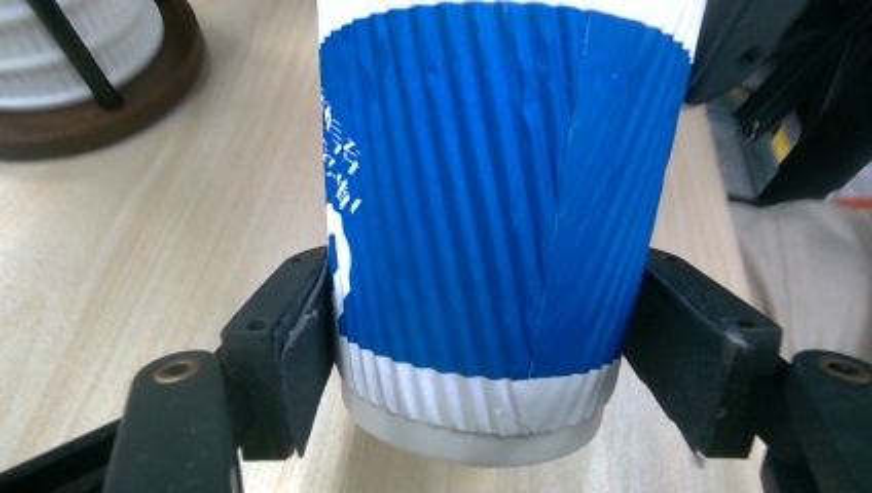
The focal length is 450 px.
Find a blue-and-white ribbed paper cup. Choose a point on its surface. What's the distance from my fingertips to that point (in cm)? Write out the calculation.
Where the fingertips would meet: pixel (477, 272), depth ~ 11.2 cm
Blue-and-white ribbed paper cup: pixel (500, 103), depth ~ 5.5 cm
Ahead = object depth - fingertip depth = 5.5 - 11.2 = -5.7 cm
Right of the fingertips ~ -0.3 cm
Down from the fingertips ~ -2.4 cm
Distance = sqrt(ahead**2 + right**2 + down**2) = sqrt((-5.7)**2 + (-0.3)**2 + (-2.4)**2) = 6.2 cm
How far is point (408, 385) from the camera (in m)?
0.065
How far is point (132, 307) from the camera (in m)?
0.134
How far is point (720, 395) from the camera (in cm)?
6.2
